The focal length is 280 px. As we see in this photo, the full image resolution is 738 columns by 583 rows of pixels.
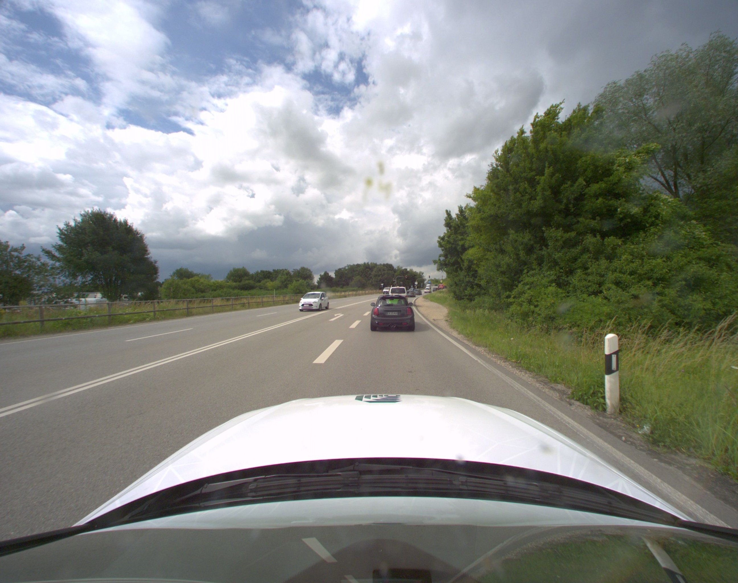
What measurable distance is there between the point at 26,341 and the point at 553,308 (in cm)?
1796

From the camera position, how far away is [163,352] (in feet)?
24.1

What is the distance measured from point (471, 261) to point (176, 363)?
20.6m

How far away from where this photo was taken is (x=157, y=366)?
5813mm

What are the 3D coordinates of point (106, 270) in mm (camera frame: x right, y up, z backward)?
(-34453, 2438, -35469)

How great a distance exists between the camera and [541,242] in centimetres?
1241

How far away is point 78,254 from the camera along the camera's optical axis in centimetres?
3390

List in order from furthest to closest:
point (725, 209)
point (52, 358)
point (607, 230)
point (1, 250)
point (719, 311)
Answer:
point (1, 250) → point (725, 209) → point (607, 230) → point (719, 311) → point (52, 358)

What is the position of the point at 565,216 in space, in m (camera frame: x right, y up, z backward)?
(7.84, 2.98, -11.35)

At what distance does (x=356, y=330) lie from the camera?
11173 millimetres

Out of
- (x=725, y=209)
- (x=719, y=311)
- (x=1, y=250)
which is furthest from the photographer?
(x=1, y=250)

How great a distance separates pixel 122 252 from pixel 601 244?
165 feet

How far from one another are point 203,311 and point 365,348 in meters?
17.8

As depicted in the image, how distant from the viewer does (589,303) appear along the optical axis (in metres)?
8.01

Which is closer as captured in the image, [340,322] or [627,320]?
[627,320]

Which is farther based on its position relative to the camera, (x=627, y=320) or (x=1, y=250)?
(x=1, y=250)

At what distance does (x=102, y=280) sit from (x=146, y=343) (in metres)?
37.3

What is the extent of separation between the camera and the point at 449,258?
25385 mm

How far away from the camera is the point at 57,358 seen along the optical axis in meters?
6.81

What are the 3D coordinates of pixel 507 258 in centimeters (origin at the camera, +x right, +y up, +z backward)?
(609, 141, -1264)

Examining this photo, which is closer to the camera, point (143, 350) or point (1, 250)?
point (143, 350)

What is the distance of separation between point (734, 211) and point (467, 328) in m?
12.5

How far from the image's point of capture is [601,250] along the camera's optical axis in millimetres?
9392
